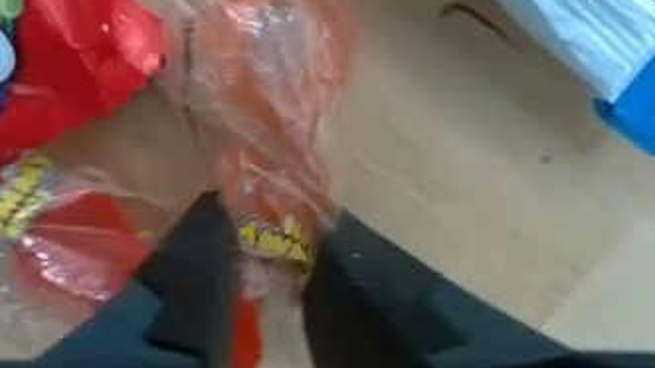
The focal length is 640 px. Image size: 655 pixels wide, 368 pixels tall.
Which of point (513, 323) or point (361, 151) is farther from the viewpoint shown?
point (361, 151)

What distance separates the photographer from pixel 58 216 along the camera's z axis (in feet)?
0.318

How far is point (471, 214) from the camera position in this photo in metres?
0.112

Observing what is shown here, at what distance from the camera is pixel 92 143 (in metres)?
0.098

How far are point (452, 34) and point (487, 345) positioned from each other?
0.177 ft

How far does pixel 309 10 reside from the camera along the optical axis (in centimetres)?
9.5

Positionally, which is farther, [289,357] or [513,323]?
[289,357]

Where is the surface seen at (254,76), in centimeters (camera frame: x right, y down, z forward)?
(-1.1, -1.6, 9.4)

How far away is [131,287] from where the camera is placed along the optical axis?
0.071 meters

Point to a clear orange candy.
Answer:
(268, 84)

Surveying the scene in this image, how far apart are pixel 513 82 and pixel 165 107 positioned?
2.17 inches

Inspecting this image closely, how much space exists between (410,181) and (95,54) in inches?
2.13

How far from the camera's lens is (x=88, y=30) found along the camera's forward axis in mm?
88

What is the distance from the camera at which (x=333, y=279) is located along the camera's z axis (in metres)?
0.087

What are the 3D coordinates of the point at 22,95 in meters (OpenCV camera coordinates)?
(-0.044, -0.012, 0.086)

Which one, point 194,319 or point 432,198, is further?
point 432,198

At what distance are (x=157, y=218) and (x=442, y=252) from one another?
47 mm

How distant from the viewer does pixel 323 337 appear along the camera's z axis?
0.305 feet
